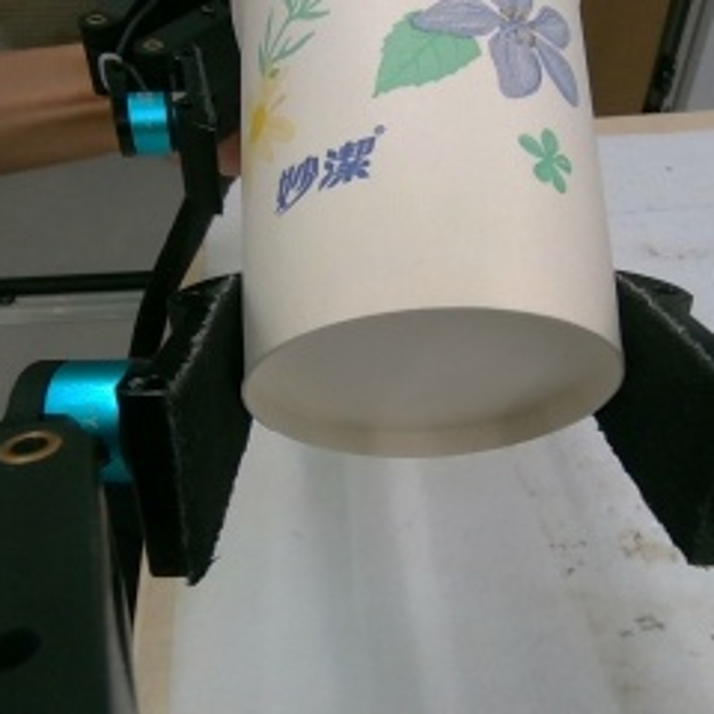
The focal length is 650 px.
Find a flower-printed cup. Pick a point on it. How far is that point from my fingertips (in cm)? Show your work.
Where the fingertips would meet: at (422, 394), depth ≈ 11.2 cm
Flower-printed cup: at (435, 343), depth ≈ 8.3 cm
Ahead = object depth - fingertip depth = 8.3 - 11.2 = -2.9 cm
Right of the fingertips ≈ -0.1 cm
Down from the fingertips ≈ -0.8 cm
Straight-line distance = sqrt(ahead^2 + right^2 + down^2) = sqrt((-2.9)^2 + (-0.1)^2 + (-0.8)^2) = 3.0 cm
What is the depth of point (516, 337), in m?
0.082
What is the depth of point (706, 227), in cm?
43.1
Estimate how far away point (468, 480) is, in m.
0.272
